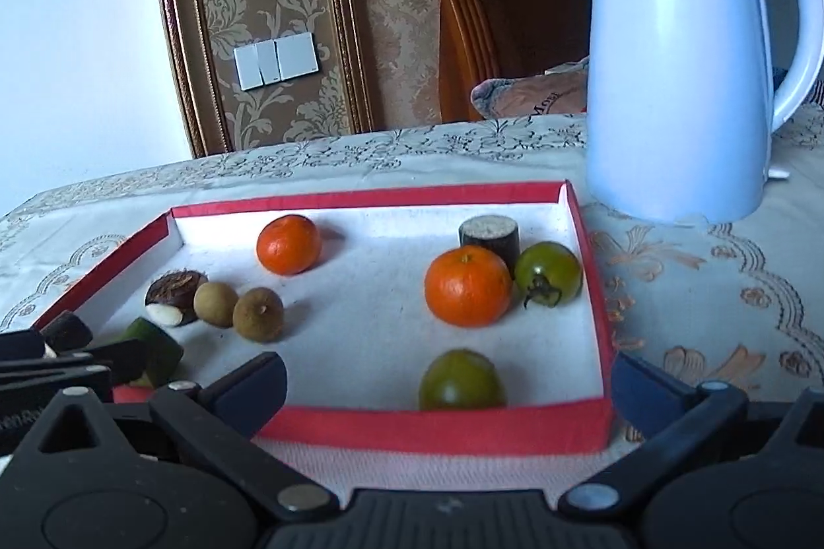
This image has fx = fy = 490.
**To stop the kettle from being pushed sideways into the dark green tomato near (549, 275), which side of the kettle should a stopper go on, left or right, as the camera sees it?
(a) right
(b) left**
(b)

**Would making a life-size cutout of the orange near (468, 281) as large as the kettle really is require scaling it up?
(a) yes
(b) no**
(a)

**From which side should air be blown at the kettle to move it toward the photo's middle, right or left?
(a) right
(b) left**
(a)

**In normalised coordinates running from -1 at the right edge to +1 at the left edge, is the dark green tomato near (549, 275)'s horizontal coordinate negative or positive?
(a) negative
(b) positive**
(a)

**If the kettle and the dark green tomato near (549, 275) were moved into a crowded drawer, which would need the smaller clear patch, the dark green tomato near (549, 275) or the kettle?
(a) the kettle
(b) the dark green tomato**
(b)

